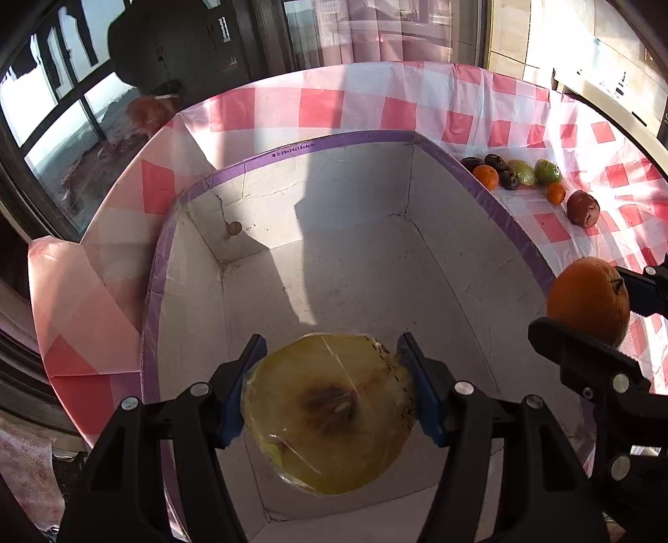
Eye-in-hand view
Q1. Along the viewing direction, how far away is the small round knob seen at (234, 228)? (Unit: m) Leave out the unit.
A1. 0.261

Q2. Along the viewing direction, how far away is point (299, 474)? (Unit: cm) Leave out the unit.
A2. 6.6

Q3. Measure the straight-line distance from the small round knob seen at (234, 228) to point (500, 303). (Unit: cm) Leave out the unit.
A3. 26.8

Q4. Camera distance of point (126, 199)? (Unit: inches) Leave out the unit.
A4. 5.9

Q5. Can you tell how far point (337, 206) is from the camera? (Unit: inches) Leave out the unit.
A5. 11.0

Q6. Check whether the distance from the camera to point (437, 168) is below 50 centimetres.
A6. yes

